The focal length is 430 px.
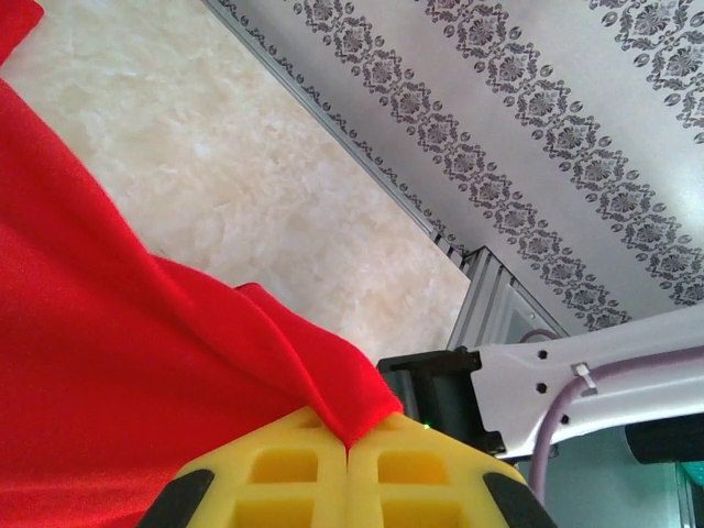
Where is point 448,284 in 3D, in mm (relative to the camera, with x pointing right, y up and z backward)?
(148, -24, -621)

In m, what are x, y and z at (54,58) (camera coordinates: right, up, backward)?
(-0.280, 0.201, -0.412)

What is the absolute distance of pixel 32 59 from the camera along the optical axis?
399 mm

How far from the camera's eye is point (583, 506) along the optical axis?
1.926ft

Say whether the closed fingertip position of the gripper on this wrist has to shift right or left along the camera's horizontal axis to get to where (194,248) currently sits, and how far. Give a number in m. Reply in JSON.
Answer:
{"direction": "left", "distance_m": 0.145}

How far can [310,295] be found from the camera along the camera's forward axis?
471 mm

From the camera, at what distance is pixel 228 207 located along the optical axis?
0.458m

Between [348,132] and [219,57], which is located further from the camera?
[348,132]

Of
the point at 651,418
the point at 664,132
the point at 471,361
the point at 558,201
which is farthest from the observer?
the point at 558,201

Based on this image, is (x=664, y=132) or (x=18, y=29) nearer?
(x=18, y=29)

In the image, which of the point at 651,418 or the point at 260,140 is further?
the point at 260,140

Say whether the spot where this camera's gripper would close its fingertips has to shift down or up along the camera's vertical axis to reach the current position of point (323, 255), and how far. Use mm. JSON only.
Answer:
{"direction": "up", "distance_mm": 48}

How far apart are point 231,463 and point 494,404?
20.8cm

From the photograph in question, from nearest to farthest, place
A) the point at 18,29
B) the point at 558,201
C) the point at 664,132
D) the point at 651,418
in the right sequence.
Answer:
the point at 651,418, the point at 18,29, the point at 664,132, the point at 558,201

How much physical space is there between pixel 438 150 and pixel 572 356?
18.89 inches

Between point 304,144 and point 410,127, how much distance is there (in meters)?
0.180

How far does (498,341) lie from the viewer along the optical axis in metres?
0.631

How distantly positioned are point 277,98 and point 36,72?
27.0 cm

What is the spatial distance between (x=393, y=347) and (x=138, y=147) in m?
0.347

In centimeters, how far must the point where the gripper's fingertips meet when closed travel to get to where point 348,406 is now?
1.4

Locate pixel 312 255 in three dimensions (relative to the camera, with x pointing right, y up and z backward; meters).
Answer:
(-0.036, 0.014, -0.497)

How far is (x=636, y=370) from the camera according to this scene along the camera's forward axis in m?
0.211

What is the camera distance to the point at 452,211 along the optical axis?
27.71 inches

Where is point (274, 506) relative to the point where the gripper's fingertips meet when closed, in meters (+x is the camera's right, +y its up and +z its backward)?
(-0.011, 0.001, 0.034)

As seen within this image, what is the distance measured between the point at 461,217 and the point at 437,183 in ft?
0.230

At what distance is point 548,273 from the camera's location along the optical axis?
0.697 meters

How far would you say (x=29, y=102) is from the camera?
1.248ft
